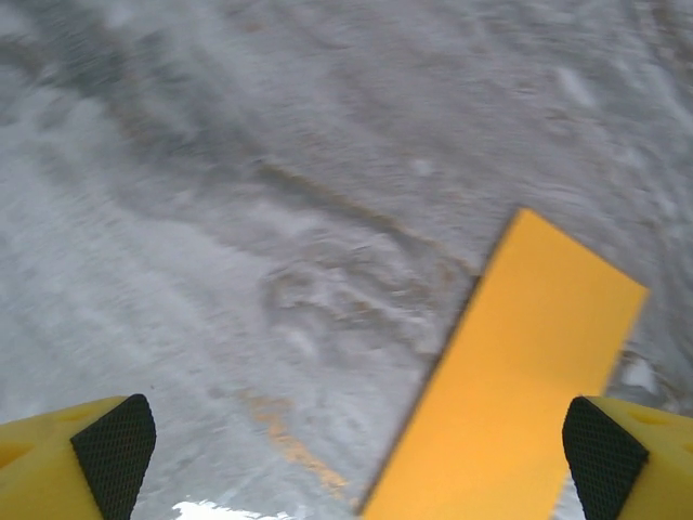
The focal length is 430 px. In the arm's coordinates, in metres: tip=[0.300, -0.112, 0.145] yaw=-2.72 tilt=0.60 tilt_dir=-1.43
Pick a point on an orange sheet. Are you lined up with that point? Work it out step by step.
Orange sheet: pixel (539, 335)
Where the gripper would land if lowered straight down: (310, 361)
Gap right in the picture ~ 0.130 m
Gap up in the picture ~ 0.012 m
Picture right, in the arm's axes = (cos(yaw), sin(yaw)) = (cos(-2.72), sin(-2.72)) = (-0.912, -0.409)
Picture up, in the arm's axes = (-sin(yaw), cos(yaw)) = (0.409, -0.912)
Move = gap right * picture right + gap up * picture up = 0.130 * (-0.912, -0.409) + 0.012 * (0.409, -0.912) = (-0.114, -0.064) m
Goal = tip + move = (0.300, -0.112) + (-0.114, -0.064) = (0.186, -0.176) m
Distance to move = sqrt((-0.114)**2 + (-0.064)**2) = 0.131 m
Lined up (within 0.02 m)? 0.131 >= 0.02, so no
